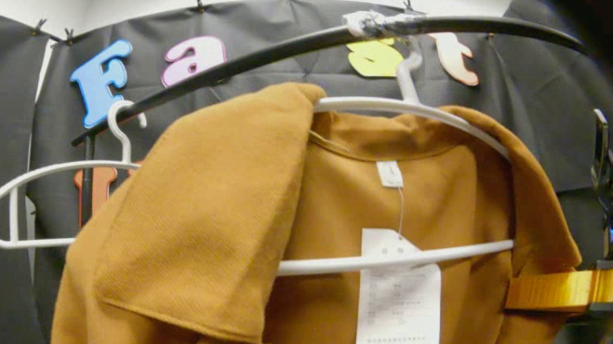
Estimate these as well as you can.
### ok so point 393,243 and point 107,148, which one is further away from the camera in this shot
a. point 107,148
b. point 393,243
a

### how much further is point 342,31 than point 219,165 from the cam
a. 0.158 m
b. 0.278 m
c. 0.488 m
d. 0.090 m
d

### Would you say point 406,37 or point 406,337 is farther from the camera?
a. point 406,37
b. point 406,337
a

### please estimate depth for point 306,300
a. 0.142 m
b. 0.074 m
a

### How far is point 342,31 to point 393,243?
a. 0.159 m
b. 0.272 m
a

